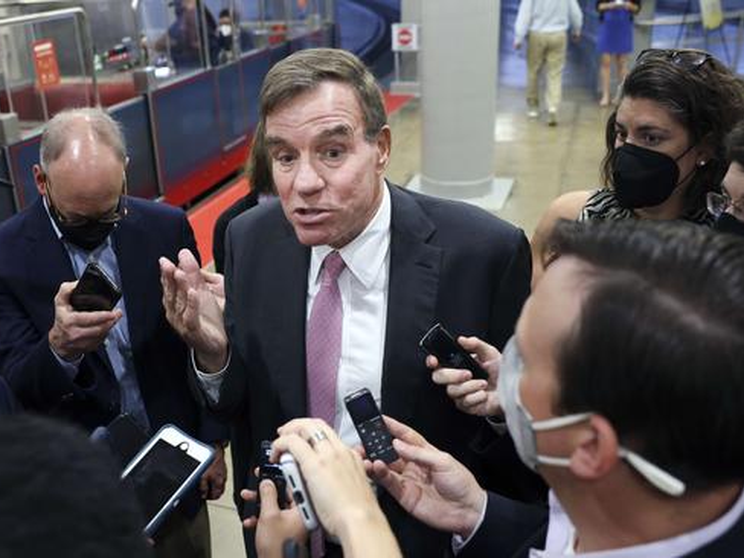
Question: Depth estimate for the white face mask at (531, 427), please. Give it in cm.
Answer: roughly 84.4 cm

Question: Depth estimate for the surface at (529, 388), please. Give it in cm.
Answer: roughly 84.2 cm

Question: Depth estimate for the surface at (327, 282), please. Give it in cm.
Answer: roughly 119.1 cm

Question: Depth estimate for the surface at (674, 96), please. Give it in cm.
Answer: roughly 140.3 cm

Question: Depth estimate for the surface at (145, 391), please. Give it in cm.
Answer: roughly 142.6 cm

